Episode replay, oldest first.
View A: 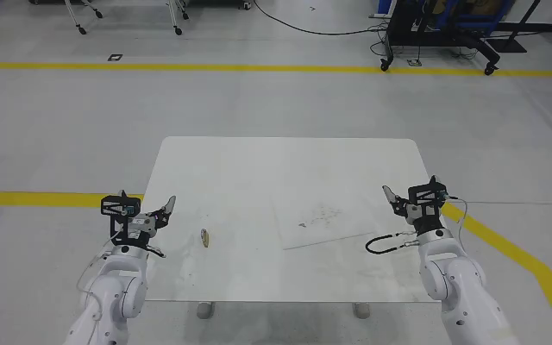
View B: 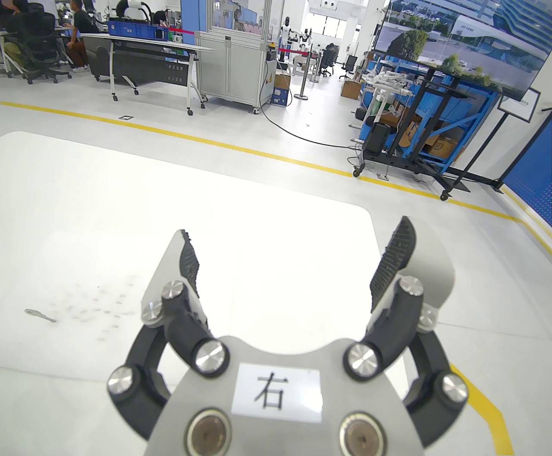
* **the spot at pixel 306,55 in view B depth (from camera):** 5.0 m
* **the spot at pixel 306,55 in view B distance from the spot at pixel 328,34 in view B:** 1.5 m
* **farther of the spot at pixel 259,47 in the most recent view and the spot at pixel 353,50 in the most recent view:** The spot at pixel 353,50 in the most recent view
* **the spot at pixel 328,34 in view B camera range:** 5.6 m
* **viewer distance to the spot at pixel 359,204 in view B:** 1.7 m
